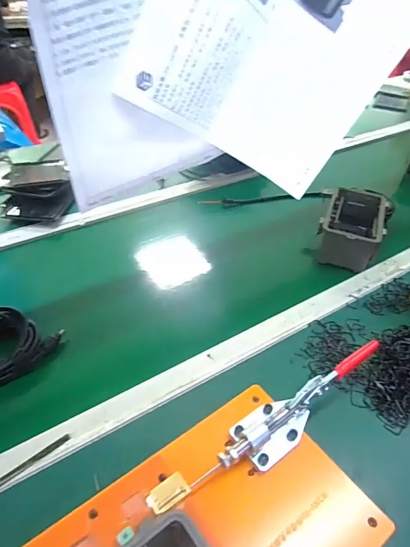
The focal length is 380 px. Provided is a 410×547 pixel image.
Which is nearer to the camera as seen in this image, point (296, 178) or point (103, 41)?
point (103, 41)

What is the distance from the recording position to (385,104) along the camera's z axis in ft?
4.689

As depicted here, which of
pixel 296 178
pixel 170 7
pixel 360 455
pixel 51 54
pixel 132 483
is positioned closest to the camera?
pixel 51 54

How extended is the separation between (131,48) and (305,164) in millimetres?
175

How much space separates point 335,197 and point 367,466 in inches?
18.92

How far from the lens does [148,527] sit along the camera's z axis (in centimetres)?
28.4

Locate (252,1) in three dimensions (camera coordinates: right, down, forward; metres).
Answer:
(0.035, -0.198, 0.290)

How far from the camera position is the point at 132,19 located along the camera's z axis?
25.4 centimetres

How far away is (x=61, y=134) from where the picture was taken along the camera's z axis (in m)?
0.266

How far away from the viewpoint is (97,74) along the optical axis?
0.257 m

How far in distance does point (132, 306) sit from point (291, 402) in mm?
552

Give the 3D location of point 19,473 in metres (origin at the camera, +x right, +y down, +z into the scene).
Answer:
(-0.203, 0.221, 0.402)

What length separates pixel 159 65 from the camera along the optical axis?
0.277 metres

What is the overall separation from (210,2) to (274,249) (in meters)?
0.633

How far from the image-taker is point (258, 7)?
11.64 inches

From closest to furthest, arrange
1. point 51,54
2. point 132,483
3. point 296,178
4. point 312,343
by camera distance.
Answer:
point 51,54, point 132,483, point 296,178, point 312,343

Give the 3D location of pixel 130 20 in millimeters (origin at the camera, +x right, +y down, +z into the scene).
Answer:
(-48, -163, 254)

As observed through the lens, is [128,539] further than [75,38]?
Yes

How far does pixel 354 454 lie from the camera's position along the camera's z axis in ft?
1.525

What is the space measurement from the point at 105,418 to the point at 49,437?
0.066 m

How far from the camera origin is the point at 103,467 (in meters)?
0.415

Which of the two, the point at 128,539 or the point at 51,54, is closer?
the point at 51,54

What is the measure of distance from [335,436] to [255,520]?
0.194 metres
